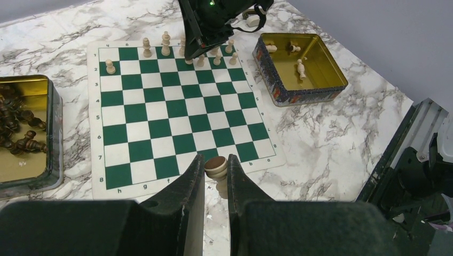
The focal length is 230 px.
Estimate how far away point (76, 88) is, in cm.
41.5
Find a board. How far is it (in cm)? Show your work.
Location: (175, 110)
Edges: (89, 121), (265, 113)
Size in pixels = sqrt((265 - 89)^2 + (121 - 113)^2) = 176 px
Actual size: about 32.9 cm
Depth = focal length * actual size / size in pixels = 230 * 32.9 / 176 = 43.0 cm
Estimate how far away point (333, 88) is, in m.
0.504
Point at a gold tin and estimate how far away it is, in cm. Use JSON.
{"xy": [30, 170], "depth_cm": 33.3}
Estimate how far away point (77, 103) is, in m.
0.403
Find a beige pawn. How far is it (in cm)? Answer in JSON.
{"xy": [110, 69], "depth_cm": 44.2}
